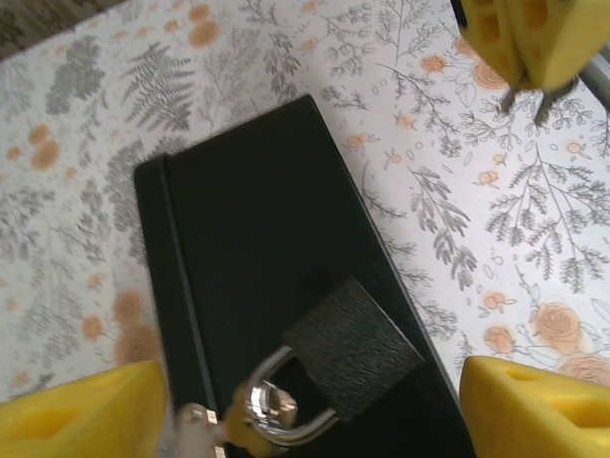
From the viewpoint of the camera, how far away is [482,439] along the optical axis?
3.20 inches

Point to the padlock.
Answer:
(354, 359)

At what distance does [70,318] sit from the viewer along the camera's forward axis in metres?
0.367

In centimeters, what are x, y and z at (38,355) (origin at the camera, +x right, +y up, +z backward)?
(-25.0, -11.9, -36.1)

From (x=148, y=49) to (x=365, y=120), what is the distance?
1.007ft

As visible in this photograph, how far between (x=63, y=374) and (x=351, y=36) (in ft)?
1.407

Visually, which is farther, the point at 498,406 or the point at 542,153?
the point at 542,153

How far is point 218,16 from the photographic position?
47.6cm

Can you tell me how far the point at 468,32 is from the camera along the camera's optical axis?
0.156 meters

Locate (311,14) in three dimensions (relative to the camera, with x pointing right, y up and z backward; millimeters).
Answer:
(7, 239, -435)

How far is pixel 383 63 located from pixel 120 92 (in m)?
0.312

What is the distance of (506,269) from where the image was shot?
282 mm

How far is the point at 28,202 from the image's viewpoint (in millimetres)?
442

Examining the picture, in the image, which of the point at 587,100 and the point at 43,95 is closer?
the point at 587,100

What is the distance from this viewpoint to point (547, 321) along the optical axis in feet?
0.863

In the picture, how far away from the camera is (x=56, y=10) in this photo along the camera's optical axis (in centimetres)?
58.0

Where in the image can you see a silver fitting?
(196, 447)

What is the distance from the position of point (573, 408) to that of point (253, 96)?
395 mm
